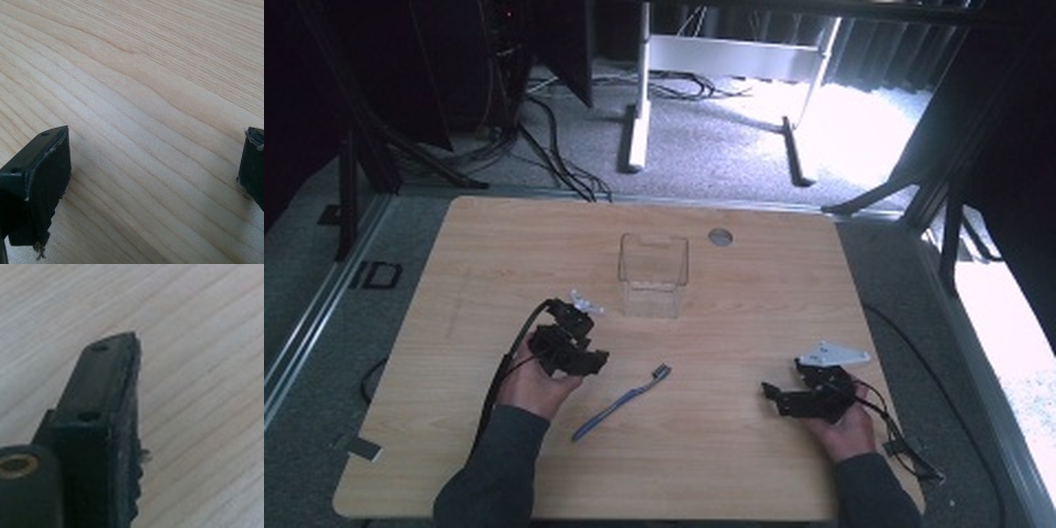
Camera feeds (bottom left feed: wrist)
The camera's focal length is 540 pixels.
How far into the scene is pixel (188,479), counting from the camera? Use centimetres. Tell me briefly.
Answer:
The estimated depth of pixel (188,479) from the camera is 16.8 cm.
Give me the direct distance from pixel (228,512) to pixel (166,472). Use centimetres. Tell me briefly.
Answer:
Between pixel (228,512) and pixel (166,472), the distance is 2.2 cm.
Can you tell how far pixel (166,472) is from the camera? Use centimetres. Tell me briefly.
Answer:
Looking through the camera, pixel (166,472) is about 16.9 cm away.
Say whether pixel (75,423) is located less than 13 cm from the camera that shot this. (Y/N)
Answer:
Y
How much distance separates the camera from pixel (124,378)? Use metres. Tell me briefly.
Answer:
The z-distance from the camera to pixel (124,378) is 0.092 m.
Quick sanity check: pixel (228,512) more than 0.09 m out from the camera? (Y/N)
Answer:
Y
